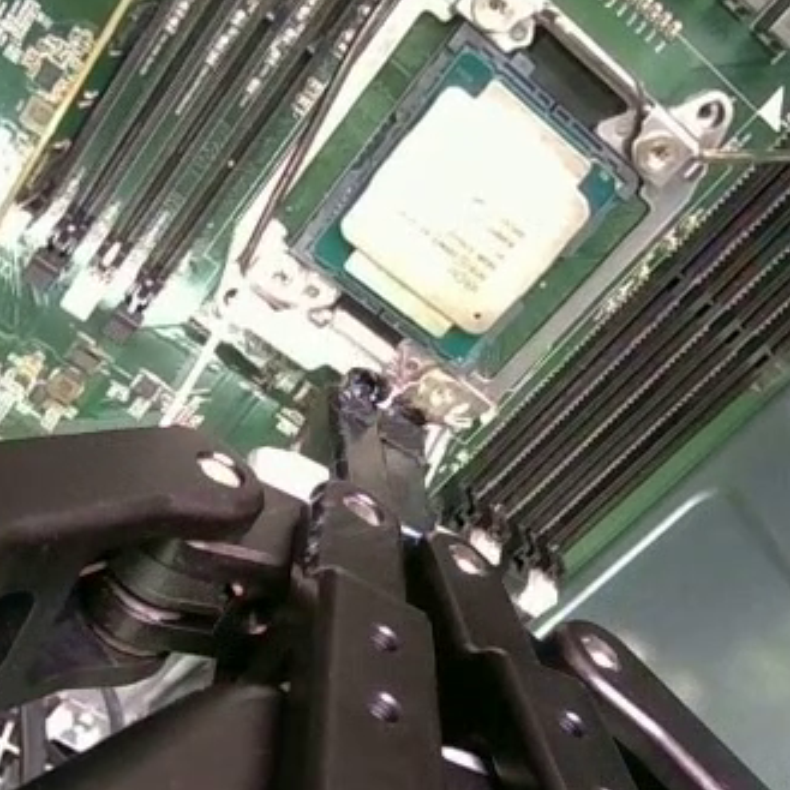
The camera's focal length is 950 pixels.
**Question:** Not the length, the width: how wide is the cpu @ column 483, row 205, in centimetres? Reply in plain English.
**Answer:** A grasp on the cpu @ column 483, row 205 requires a jaw opening of about 4.8 cm.

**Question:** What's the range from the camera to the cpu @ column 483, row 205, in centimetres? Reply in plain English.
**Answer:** In this image, the depth of the cpu @ column 483, row 205 is roughly 20.2 cm.

